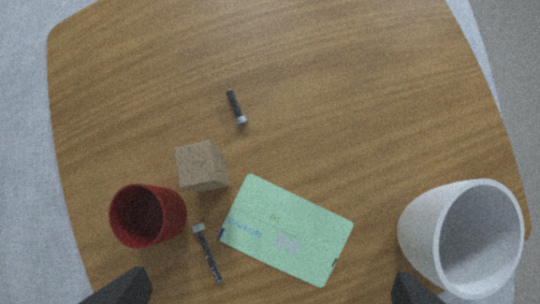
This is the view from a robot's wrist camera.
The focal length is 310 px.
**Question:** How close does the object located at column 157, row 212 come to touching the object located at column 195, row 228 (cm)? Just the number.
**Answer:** 0.5

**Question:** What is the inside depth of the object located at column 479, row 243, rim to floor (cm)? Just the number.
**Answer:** 7.4

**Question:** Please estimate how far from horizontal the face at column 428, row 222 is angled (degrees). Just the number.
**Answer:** 89

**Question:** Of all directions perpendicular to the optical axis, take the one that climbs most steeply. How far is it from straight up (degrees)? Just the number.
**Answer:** 81

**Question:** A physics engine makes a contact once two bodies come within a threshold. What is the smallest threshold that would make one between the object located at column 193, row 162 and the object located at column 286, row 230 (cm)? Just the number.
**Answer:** 0.8

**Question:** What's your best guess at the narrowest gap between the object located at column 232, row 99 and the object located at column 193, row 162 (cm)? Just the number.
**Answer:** 2.2

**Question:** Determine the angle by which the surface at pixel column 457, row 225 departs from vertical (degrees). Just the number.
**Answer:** 16

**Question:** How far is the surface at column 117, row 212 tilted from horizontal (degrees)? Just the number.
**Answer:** 90

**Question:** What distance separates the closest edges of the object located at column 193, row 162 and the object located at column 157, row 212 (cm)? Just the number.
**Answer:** 1.5

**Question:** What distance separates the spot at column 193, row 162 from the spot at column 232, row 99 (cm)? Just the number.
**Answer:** 7.0

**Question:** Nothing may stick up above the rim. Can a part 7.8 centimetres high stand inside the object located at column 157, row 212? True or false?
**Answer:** false

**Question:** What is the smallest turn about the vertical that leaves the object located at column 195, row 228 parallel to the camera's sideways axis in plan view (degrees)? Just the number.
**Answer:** 69

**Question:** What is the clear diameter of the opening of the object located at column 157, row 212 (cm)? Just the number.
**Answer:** 3.8

